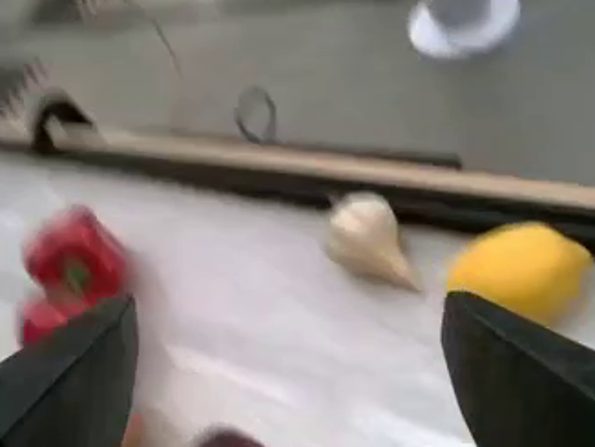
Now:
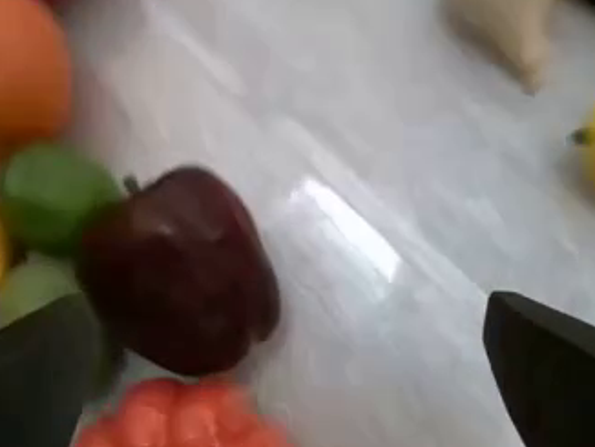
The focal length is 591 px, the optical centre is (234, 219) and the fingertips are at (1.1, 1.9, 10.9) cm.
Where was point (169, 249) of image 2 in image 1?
out of view
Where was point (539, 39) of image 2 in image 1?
[401, 262]
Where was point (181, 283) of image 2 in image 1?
out of view
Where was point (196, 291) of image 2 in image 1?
out of view
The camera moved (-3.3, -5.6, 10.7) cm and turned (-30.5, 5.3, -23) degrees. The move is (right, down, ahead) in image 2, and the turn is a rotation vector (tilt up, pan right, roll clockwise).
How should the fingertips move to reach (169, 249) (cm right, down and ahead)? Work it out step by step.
Same point in image 1: out of view, so can't triangulate
Estimated depth ≈ 19.9 cm
Right of the camera = (x - centre x) · depth / focal length = (169 - 234) · 19.9 / 591 = -2.2 cm
Down from the camera = (y - centre y) · depth / focal length = (249 - 219) · 19.9 / 591 = 1.0 cm
Offset = (right, down, depth) - fingertips = (-2.2, 1.0, 19.9) - (1.1, 1.9, 10.9) = (-3.3, -0.9, 9.0) cm
Is that point where the fingertips would close? no
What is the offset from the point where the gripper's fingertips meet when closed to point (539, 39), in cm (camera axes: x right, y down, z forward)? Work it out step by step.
Same point in image 1: (401, 262)
Lens distortion: small
With the camera's turn undone = (401, 262) rotated by (30.5, -5.3, 23) degrees = (389, -3)
Shift in x = 389 - 539 = -150 px
Pixels from centre = 389 - 234 = 155 px
Depth = (focal length · move right - pixels from centre · move ahead) / shift = (591 · (-3.3) - 155 · 10.7) / (-150) = (-1950.3 - 1658.5) / (-150) = -3608.8 / (-150) = 24.1 cm
Right of the camera ≈ 12.6 cm
Down from the camera ≈ -7.4 cm
Offset = (right, down, depth) - fingertips = (12.6, -7.4, 24.1) - (1.1, 1.9, 10.9) = (11.5, -9.3, 13.2) cm
Is that point where the fingertips would close? no
